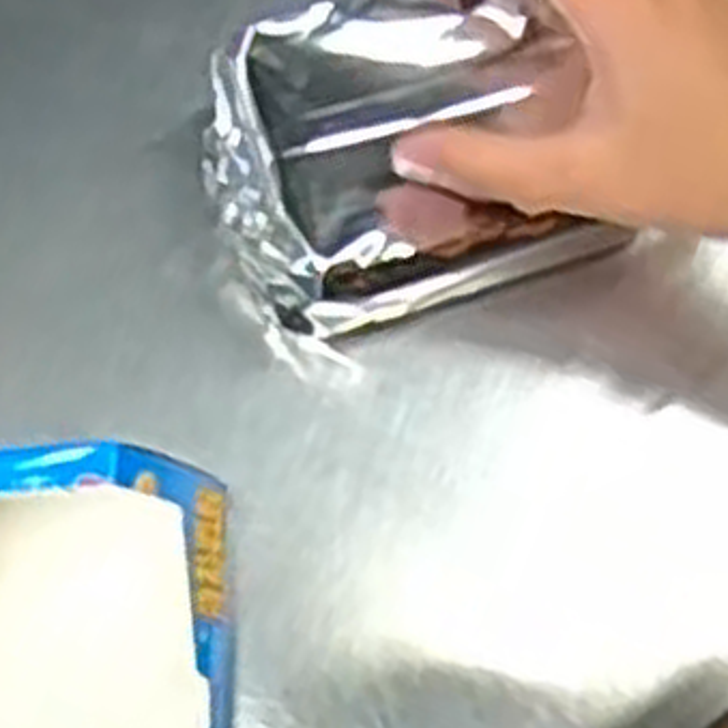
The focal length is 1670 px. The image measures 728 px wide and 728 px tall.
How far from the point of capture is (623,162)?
44.0 cm

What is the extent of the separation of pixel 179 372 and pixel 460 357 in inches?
3.61

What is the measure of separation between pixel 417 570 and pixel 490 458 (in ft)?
0.141

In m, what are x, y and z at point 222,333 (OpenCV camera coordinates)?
(-0.046, -0.010, 0.545)

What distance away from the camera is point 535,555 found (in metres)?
0.554

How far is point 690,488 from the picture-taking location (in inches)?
22.05

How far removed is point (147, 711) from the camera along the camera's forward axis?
0.514 meters

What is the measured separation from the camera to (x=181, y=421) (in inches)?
21.35

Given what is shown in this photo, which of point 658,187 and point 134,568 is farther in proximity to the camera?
point 134,568

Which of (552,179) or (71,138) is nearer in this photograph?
(552,179)

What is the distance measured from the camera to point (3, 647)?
527mm

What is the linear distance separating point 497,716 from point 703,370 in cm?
15.1

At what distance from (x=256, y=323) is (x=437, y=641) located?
11.7cm

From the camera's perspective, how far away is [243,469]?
54.4 centimetres

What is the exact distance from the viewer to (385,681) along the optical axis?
1.763ft

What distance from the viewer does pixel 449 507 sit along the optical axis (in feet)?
1.813

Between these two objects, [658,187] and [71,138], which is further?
[71,138]

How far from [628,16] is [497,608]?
0.208 m

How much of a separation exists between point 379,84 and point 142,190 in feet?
0.364

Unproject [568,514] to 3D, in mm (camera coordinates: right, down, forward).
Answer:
(67, 49, 556)

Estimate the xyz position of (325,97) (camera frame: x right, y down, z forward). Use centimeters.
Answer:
(-1.1, -7.8, 48.7)
